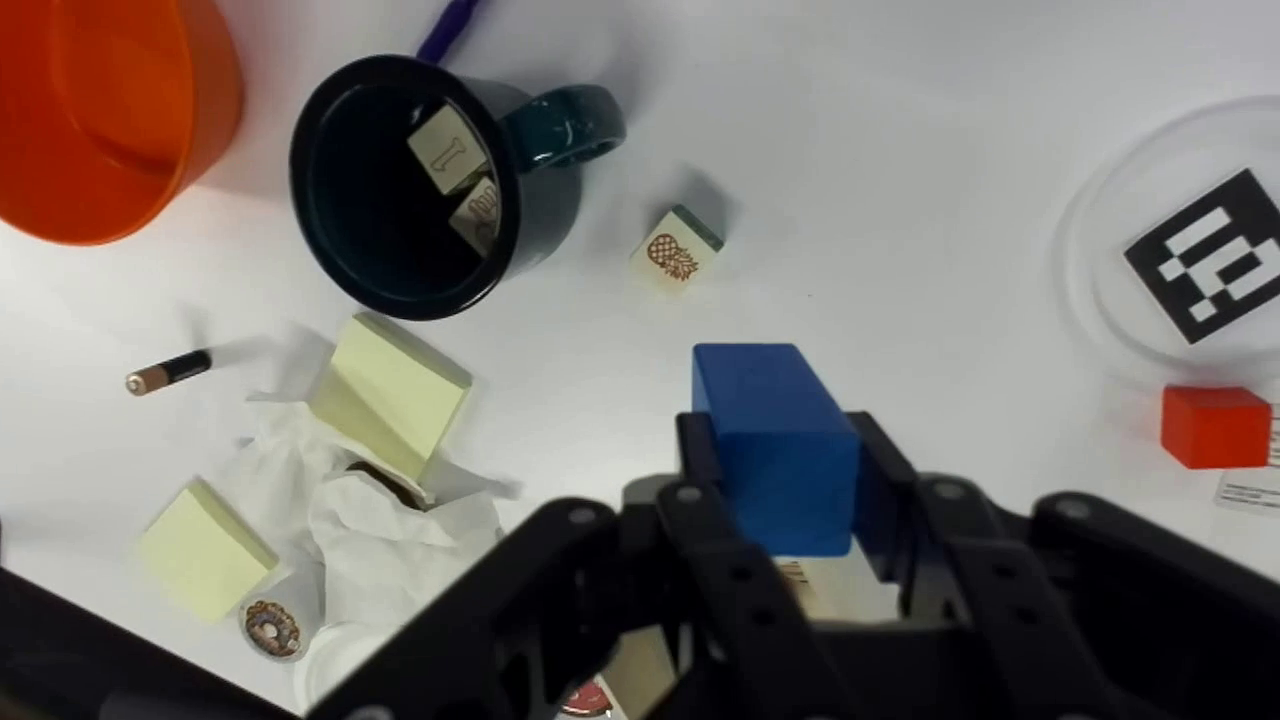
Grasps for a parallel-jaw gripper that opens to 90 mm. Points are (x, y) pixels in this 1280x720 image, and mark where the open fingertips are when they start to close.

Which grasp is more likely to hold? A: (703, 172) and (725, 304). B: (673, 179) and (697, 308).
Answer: B

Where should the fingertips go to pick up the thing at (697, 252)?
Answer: [[641, 214], [717, 285]]

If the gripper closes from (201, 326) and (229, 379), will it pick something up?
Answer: No

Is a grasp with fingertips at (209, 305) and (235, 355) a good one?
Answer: No

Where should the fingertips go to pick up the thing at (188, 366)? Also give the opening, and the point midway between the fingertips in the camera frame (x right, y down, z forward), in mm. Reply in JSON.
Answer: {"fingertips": [[165, 342], [193, 393]], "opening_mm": 34, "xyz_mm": [-282, 2, 443]}

